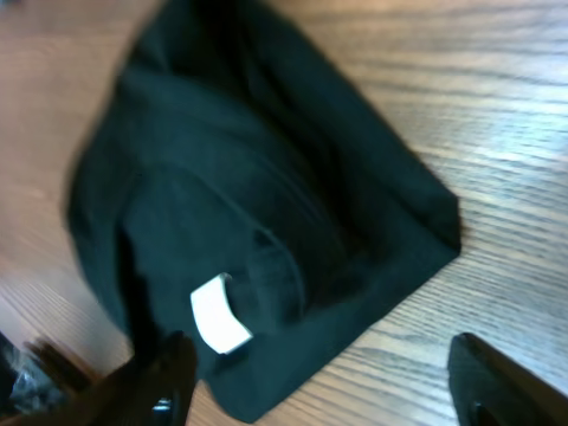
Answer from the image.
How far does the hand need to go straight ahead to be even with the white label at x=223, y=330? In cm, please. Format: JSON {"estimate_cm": 7.3}
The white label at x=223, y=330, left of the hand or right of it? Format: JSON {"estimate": "left"}
